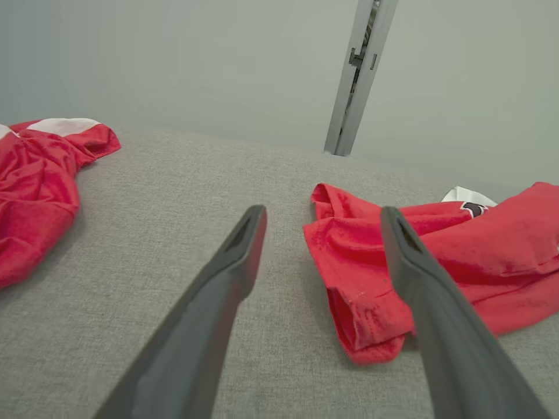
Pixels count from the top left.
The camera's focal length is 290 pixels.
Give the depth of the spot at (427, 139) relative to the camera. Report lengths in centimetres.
Approximately 73.8 cm
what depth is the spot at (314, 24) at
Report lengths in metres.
Approximately 0.593 m
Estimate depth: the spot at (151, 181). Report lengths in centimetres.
Approximately 30.7 cm
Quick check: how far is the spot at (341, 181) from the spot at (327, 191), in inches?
Approximately 3.7 in
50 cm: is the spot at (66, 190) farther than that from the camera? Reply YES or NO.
NO
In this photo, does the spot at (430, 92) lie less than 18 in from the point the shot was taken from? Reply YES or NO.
NO
